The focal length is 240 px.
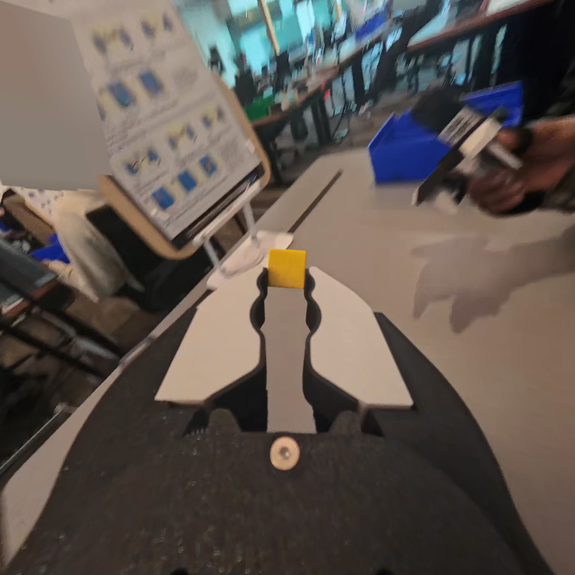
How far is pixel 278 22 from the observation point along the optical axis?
465.9 centimetres

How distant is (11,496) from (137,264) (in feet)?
2.879

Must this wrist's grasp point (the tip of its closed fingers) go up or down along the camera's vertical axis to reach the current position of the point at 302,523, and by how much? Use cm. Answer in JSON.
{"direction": "down", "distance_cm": 5.0}

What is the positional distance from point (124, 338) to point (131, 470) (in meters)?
2.304

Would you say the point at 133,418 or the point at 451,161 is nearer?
the point at 133,418

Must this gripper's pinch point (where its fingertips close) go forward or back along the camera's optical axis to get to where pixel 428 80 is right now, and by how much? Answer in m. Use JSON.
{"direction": "forward", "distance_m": 3.241}

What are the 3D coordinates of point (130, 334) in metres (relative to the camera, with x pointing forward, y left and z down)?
(1.942, 1.267, 0.375)

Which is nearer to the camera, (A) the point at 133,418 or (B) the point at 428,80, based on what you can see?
(A) the point at 133,418

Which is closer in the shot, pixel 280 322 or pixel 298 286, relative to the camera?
pixel 298 286

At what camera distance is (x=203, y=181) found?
468 millimetres

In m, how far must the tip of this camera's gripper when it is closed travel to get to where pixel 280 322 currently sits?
0.328

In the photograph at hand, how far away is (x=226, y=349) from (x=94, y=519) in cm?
4.3

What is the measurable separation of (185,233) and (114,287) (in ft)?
3.182

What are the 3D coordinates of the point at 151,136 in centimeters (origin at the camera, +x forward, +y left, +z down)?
(40.3, 22.7, -25.3)

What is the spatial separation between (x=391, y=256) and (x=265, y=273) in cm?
42.0

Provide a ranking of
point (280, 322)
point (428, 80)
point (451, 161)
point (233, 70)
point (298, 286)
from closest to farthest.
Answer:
point (298, 286), point (451, 161), point (280, 322), point (428, 80), point (233, 70)

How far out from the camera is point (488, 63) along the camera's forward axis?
4.429 ft

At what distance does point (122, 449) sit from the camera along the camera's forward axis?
0.053 meters

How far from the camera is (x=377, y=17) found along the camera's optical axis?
10.832ft

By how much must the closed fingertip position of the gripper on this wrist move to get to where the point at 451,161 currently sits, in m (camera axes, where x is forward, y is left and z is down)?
(0.172, -0.216, -0.155)

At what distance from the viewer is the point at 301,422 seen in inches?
12.91

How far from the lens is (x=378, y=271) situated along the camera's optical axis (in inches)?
18.07

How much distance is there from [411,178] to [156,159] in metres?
0.584

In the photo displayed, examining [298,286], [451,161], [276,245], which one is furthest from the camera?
[276,245]

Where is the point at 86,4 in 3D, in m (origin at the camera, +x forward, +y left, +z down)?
(0.337, 0.282, -0.395)

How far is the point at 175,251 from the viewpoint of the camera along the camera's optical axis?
453 mm

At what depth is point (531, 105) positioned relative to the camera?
1.674 meters
